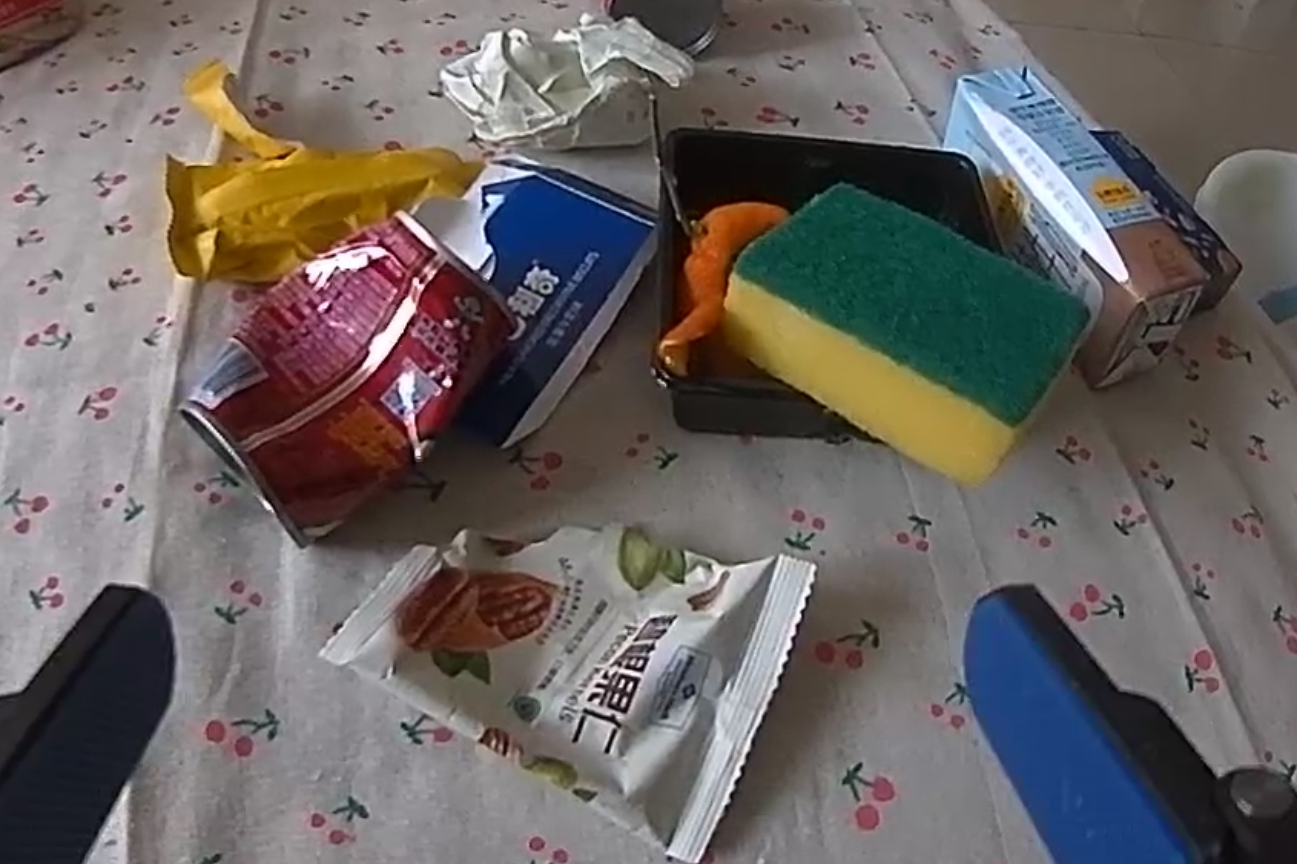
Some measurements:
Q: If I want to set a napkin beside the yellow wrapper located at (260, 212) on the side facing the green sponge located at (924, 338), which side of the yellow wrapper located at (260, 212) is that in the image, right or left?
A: right
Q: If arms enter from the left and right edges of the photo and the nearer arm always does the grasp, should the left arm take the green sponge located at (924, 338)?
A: no
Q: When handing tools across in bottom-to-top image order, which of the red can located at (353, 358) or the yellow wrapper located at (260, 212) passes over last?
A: the yellow wrapper
